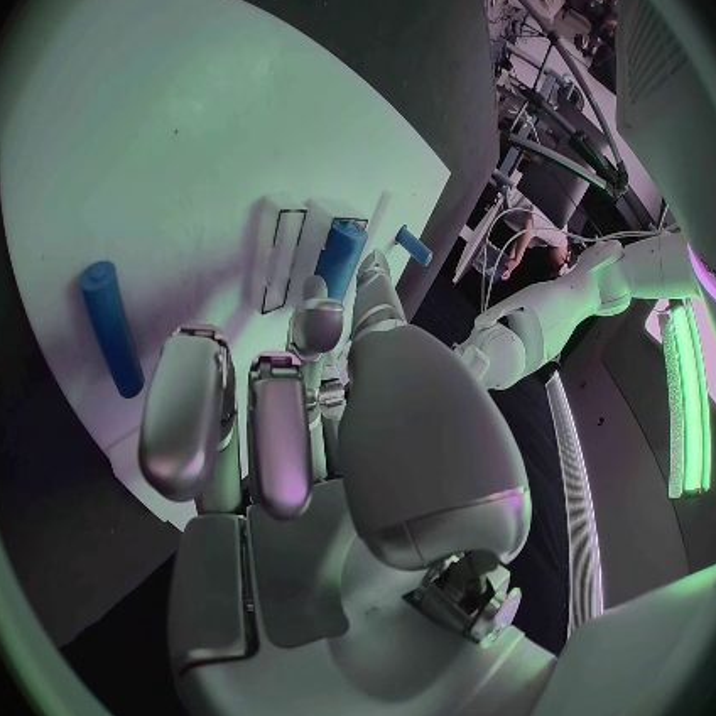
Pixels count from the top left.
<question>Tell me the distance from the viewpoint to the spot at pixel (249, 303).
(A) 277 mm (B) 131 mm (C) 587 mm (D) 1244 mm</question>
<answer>B</answer>
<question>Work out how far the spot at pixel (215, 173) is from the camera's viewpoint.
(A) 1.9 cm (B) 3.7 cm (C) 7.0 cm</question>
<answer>C</answer>
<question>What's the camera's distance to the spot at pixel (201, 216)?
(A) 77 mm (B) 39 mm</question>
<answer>A</answer>
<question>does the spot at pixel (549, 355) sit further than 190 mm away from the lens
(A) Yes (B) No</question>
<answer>A</answer>
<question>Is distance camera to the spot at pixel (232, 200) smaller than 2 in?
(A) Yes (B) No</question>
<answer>B</answer>
